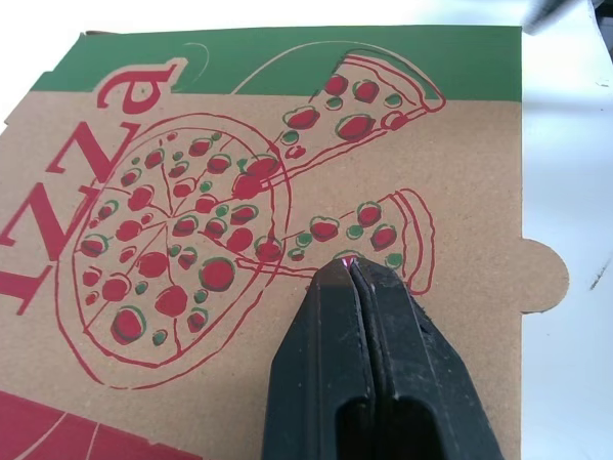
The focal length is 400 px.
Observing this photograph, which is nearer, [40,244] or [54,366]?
[54,366]

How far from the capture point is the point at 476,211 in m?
0.11

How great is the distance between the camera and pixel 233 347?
102 mm

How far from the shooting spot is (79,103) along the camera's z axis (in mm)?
181

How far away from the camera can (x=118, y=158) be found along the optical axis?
6.08 inches

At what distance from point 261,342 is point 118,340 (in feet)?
0.14

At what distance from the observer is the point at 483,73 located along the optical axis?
0.446 feet

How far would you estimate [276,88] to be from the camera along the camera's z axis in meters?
0.16

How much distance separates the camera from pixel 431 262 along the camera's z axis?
0.335 feet

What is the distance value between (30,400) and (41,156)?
102 mm

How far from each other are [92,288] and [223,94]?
0.09m

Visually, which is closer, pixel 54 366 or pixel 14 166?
pixel 54 366

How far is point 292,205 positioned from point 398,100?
0.05 m

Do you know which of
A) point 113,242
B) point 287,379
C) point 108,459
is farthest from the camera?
point 113,242

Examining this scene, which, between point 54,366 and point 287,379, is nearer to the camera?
point 287,379

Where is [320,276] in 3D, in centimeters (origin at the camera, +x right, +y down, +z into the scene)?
(0.3, 1.0, 9.1)

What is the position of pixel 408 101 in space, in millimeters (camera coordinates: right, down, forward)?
(35, -44, 136)

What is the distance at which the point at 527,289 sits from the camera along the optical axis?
92 millimetres

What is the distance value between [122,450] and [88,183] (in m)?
0.10

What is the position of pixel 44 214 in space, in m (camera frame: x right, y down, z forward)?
(-0.095, -0.006, 0.146)

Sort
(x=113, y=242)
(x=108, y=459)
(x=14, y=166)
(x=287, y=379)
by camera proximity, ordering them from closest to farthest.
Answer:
(x=287, y=379)
(x=108, y=459)
(x=113, y=242)
(x=14, y=166)

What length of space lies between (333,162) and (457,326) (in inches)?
2.50

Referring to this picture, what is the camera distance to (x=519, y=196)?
107mm
